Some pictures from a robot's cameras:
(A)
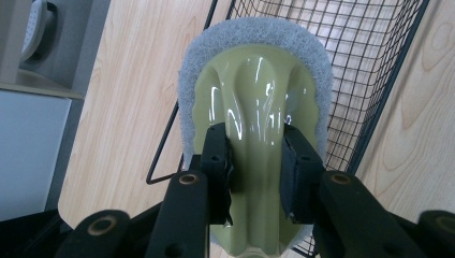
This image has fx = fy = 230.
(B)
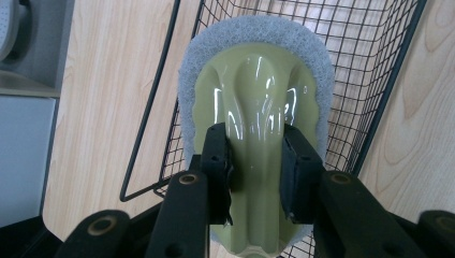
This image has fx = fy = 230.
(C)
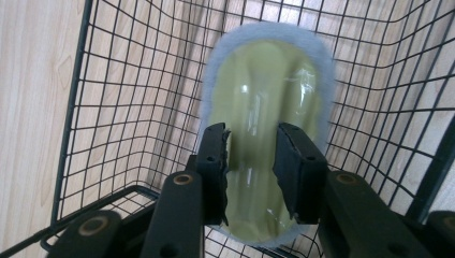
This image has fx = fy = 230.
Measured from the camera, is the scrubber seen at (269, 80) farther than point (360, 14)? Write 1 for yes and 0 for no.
0
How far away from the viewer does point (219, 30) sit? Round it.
Point (219, 30) sits about 17cm away.
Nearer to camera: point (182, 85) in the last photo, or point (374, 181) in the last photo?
Pretty sure it's point (374, 181) in the last photo.
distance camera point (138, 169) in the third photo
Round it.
19cm or so.
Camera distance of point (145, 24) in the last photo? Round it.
That's 17cm.
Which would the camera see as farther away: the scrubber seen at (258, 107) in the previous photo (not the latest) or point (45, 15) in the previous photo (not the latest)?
That would be point (45, 15) in the previous photo (not the latest).
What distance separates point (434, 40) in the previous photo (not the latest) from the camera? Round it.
Point (434, 40) in the previous photo (not the latest) sits about 19cm away.
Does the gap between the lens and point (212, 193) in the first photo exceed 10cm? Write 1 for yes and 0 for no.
0
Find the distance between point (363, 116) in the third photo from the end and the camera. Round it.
That's 23cm.
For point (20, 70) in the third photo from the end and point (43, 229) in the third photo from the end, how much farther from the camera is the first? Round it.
Roughly 37cm farther from the camera.
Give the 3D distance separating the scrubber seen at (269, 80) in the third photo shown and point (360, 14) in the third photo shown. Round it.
Around 9cm, point to point.
